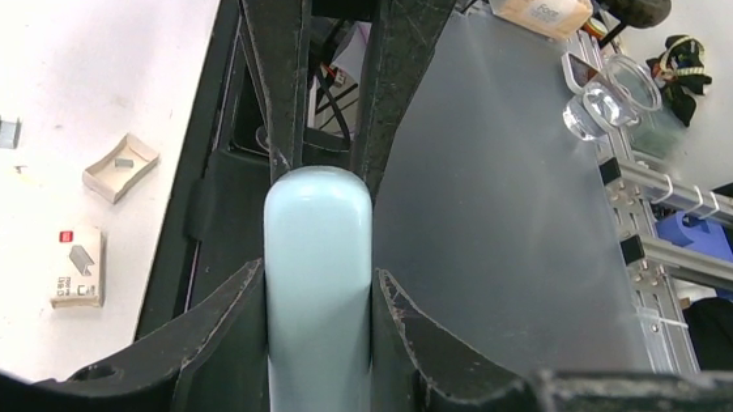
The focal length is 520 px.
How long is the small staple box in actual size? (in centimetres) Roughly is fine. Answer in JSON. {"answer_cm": 5}
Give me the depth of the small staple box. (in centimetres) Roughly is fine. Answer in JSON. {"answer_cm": 34}
